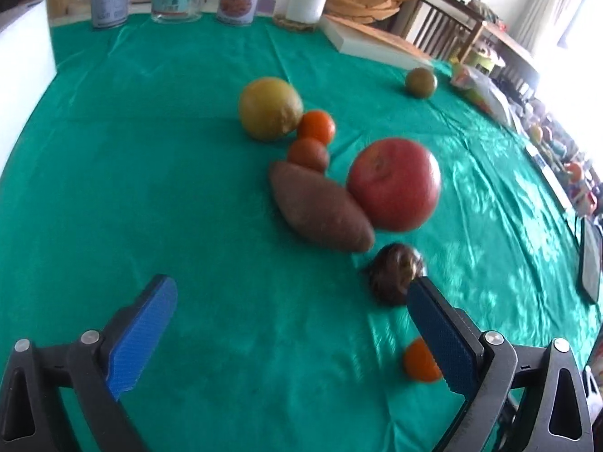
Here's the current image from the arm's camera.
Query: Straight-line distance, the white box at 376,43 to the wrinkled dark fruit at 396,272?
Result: approximately 41.0 centimetres
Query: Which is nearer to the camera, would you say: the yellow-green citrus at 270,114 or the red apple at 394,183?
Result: the red apple
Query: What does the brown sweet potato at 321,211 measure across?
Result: approximately 3.9 centimetres
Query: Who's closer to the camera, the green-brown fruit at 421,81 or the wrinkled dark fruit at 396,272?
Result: the wrinkled dark fruit
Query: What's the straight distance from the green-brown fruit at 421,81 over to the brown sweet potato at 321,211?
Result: approximately 30.8 centimetres
